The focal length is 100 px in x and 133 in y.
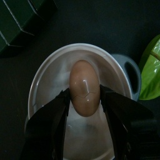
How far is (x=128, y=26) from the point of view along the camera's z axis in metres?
0.151

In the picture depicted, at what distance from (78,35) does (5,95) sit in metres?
0.140

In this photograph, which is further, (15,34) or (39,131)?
(15,34)

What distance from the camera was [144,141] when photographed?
0.224ft

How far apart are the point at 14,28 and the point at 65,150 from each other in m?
0.134

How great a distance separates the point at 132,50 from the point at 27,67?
17.0 cm

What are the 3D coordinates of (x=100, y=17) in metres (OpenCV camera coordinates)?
(0.030, -0.070, 0.148)

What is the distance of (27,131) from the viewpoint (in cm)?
7.0

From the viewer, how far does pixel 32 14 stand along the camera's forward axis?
10.9 centimetres

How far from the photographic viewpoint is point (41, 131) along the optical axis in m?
0.070

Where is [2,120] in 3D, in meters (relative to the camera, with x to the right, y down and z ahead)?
(-0.133, 0.053, 0.167)

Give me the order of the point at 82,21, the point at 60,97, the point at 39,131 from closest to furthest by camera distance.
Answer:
the point at 39,131, the point at 60,97, the point at 82,21

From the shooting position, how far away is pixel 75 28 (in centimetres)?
15.0

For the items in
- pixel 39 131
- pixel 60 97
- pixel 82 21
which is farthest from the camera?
pixel 82 21

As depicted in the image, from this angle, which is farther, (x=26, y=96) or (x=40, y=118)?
(x=26, y=96)

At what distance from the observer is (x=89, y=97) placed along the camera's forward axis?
0.114 metres

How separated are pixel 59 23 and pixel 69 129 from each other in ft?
0.411

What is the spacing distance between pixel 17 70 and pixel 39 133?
120mm

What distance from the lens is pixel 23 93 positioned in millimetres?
162

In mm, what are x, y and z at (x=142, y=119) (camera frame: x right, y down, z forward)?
(46, 22, 72)

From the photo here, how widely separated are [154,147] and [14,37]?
15.3 cm

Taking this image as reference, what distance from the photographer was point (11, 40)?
4.49 inches

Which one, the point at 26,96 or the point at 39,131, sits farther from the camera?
the point at 26,96
